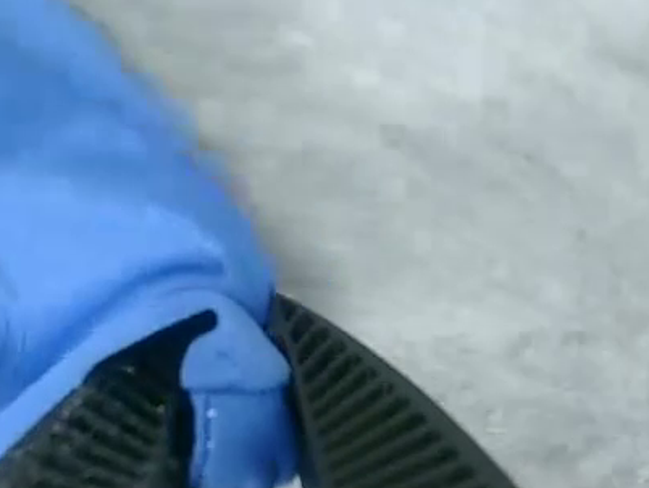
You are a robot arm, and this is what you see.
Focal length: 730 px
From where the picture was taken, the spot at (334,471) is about 9 centimetres away.
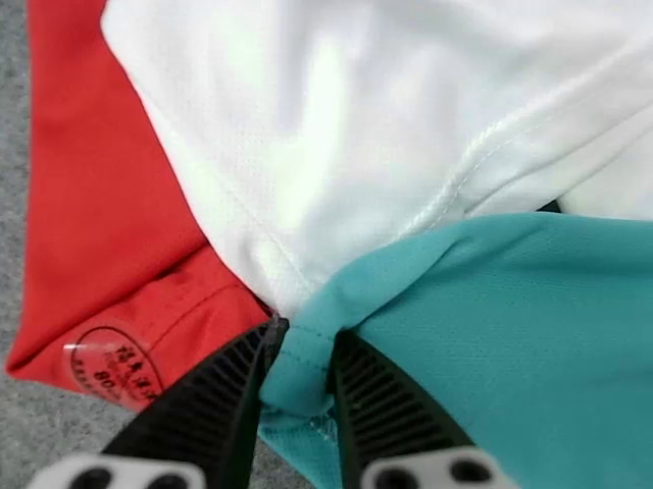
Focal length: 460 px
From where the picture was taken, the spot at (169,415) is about 9 centimetres away.
